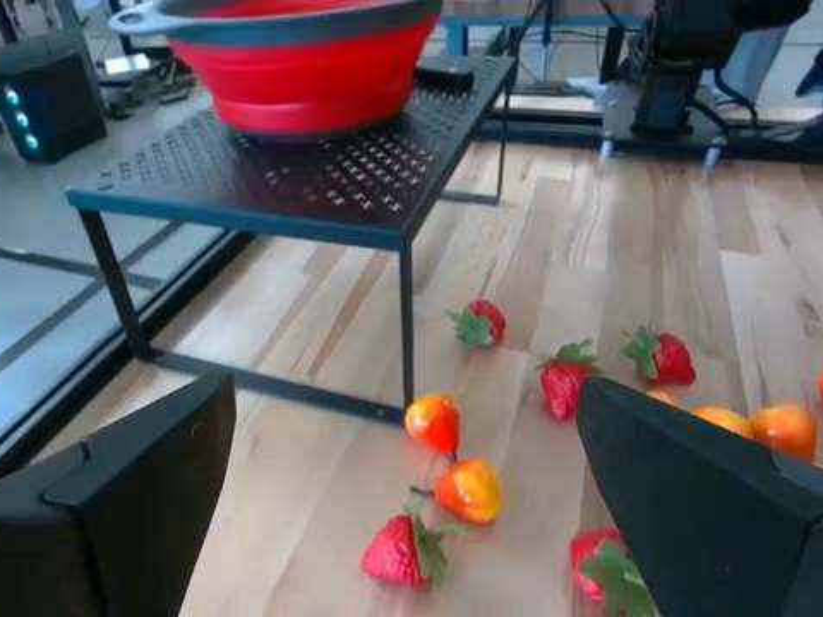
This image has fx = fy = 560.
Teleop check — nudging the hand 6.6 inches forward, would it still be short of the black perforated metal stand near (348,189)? yep
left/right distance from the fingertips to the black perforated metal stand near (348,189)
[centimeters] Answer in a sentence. Measured sideways from the fingers, the position of the black perforated metal stand near (348,189) is 1.8 centimeters left.
